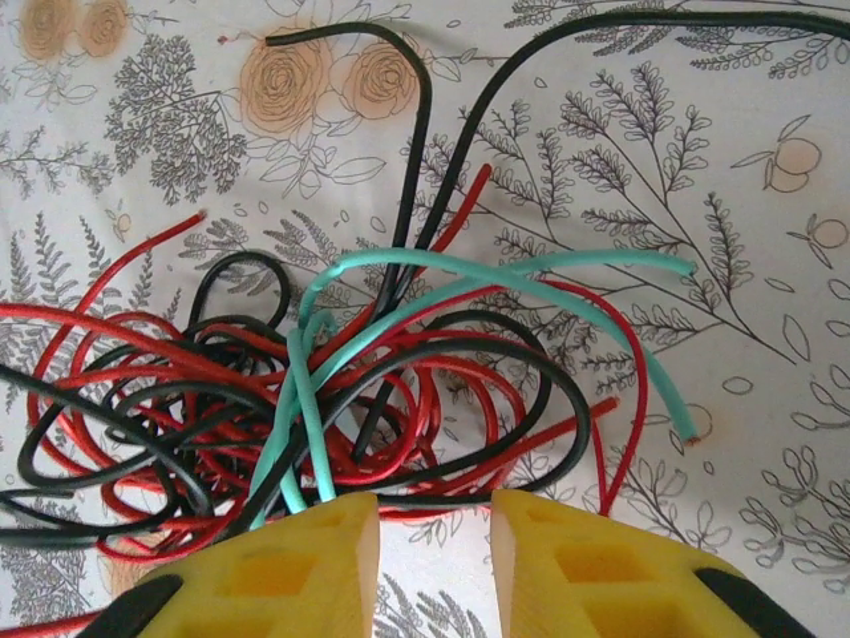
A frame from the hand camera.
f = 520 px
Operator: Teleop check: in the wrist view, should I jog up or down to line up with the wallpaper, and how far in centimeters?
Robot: Up 6 cm.
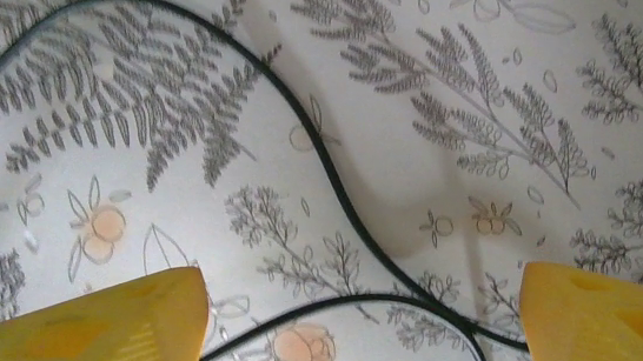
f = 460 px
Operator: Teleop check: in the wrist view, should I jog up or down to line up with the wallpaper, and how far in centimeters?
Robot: Up 4 cm.
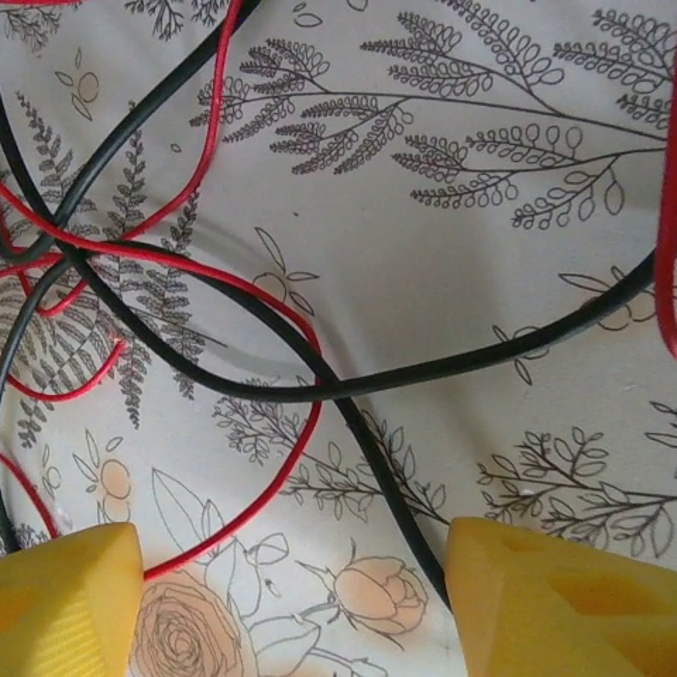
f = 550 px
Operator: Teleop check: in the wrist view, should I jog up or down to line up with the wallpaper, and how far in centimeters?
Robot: Up 6 cm.
